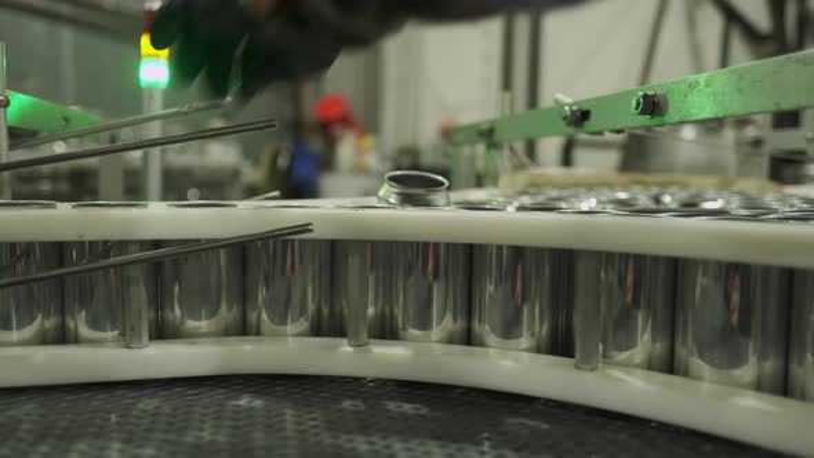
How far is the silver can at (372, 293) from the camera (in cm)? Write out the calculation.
Endpoints: (367, 241), (366, 339)
True size ≈ 11.7 cm
Size in the image = √((367 - 366)² + (339 - 241)²) = 98 px
Focal length ≈ 590 px
Distance from the camera = focal length × true size / size in the image = 590 × 11.7 / 98 = 70.4 cm
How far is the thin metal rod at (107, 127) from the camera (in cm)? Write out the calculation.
Endpoints: (9, 146), (233, 100)
True size ≈ 28.0 cm
Size in the image = √((233 - 9)² + (146 - 100)²) = 229 px
Distance from the camera = focal length × true size / size in the image = 590 × 28.0 / 229 = 72.1 cm
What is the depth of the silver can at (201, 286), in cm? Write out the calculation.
Endpoints: (201, 253), (201, 337)
True size ≈ 9.9 cm
Size in the image = 337 - 253 = 84 px
Distance from the camera = focal length × true size / size in the image = 590 × 9.9 / 84 = 69.5 cm
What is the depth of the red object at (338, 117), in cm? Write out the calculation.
Endpoints: (313, 115), (361, 126)
True size ≈ 28.8 cm
Size in the image = √((361 - 313)² + (126 - 115)²) = 49 px
Distance from the camera = focal length × true size / size in the image = 590 × 28.8 / 49 = 346.8 cm
